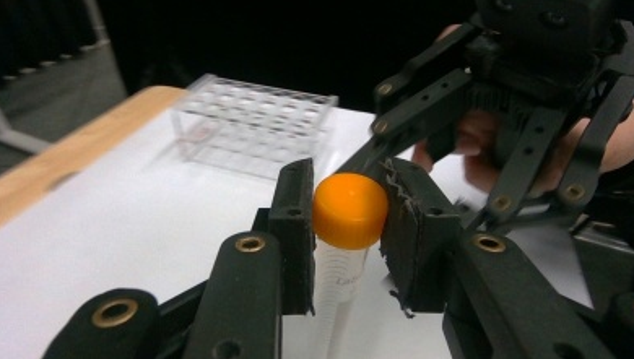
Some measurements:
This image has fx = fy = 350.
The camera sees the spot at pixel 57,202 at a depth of 343 mm.
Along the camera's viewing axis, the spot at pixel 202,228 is 326 mm out.
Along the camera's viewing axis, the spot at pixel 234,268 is 64 mm out.
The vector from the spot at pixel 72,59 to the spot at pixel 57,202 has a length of 2299 mm.
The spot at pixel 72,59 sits 2127 mm from the camera.
